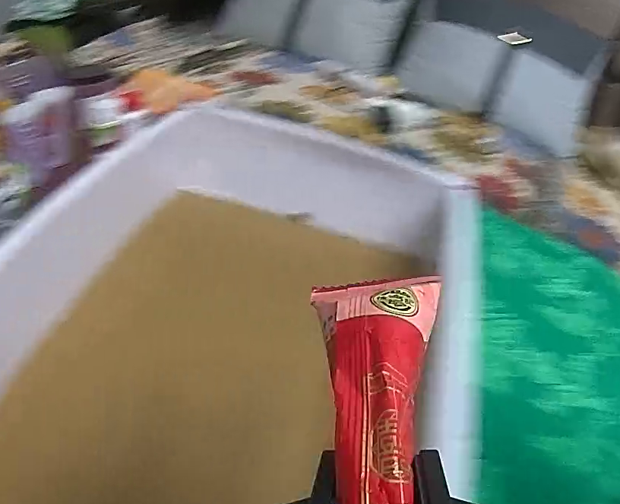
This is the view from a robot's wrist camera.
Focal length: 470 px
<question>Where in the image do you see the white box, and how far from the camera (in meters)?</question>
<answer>(251, 150), 0.470 m</answer>
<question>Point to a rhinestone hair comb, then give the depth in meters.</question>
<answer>Not in frame</answer>
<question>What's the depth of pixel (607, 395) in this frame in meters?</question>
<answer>0.391 m</answer>
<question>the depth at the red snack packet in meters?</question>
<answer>0.109 m</answer>
